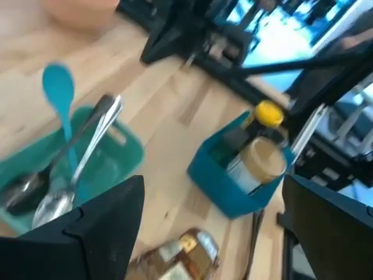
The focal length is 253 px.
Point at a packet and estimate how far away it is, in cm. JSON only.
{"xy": [181, 256], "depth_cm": 29.5}
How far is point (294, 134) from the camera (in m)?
0.637
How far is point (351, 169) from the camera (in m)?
0.658
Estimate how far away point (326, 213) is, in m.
0.078
